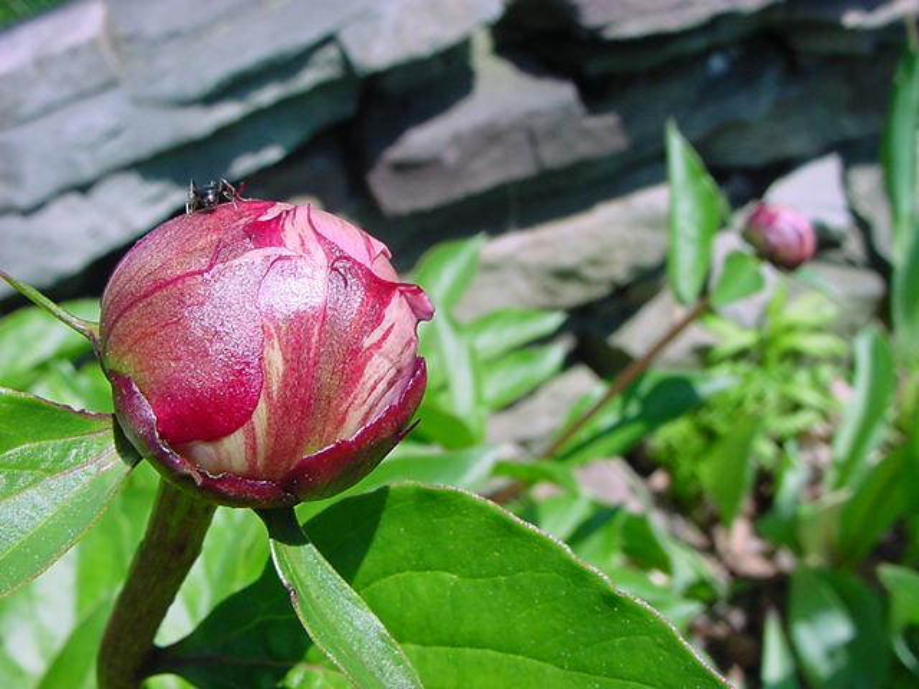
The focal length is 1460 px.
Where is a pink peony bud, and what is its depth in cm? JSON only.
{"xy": [262, 352], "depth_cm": 17.7}
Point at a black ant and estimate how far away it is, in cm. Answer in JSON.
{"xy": [210, 195], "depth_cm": 19.5}
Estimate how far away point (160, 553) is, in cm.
19.7
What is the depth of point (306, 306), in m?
0.18
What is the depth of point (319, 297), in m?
0.18
